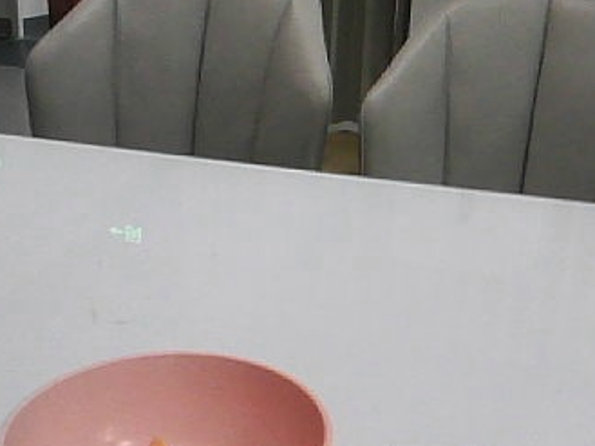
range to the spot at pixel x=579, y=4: 131.2 cm
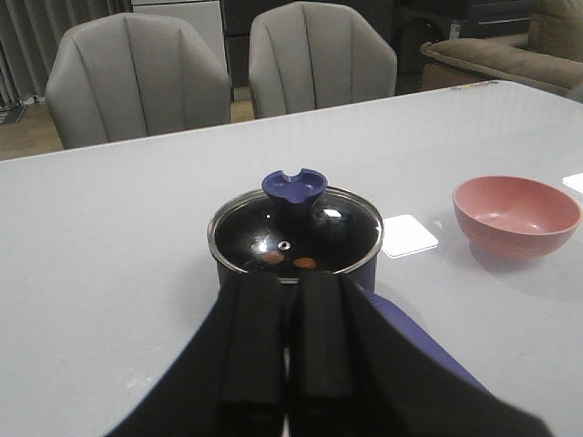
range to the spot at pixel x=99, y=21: 122.0 cm
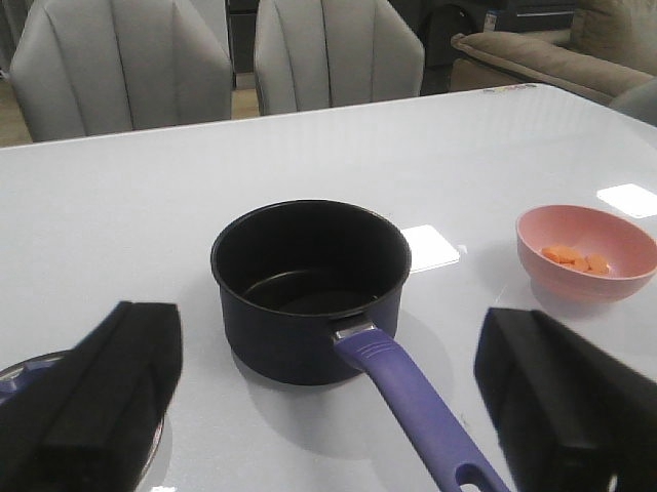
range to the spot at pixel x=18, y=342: 45.0 cm
